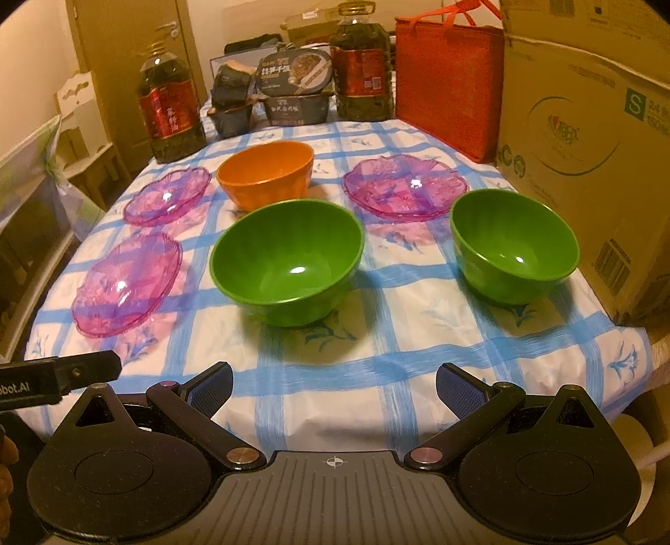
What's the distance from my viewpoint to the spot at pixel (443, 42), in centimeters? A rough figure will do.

45 cm.

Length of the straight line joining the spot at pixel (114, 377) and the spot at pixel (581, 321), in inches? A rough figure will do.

17 in.

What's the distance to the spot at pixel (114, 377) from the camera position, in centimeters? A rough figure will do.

15 cm.

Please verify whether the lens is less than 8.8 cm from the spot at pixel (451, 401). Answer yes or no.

No.

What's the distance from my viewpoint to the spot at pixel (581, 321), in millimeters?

274 mm.

